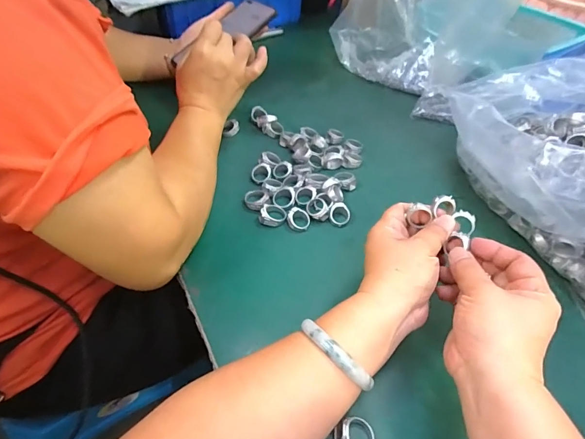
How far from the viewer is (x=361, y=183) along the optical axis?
1.621 feet

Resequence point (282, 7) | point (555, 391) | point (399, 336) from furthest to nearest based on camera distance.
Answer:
point (282, 7), point (555, 391), point (399, 336)

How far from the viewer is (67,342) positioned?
41.7 centimetres

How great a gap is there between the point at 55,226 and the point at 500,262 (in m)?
0.335

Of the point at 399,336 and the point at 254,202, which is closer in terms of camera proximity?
the point at 399,336

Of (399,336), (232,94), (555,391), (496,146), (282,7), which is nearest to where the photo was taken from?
(399,336)

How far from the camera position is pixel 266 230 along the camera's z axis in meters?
0.423

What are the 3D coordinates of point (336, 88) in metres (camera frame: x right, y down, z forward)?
(0.075, -0.220, 0.631)

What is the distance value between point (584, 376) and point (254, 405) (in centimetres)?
29.9

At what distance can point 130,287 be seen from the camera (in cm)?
33.2

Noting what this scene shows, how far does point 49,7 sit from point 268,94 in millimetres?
374

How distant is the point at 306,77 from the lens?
2.095 feet

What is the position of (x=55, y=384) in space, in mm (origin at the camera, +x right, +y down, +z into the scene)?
(-267, 186, 426)

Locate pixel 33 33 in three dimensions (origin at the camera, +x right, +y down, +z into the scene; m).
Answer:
(-0.155, -0.112, 0.227)

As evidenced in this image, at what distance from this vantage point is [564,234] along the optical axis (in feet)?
1.231

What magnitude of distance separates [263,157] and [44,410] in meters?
0.390

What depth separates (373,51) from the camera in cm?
64.3

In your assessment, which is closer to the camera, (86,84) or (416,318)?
(86,84)

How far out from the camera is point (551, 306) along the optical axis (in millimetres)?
257

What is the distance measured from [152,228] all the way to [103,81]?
0.117m

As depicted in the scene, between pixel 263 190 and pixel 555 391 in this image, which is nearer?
pixel 555 391

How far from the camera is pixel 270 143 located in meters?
0.523

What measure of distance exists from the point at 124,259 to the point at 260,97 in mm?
359
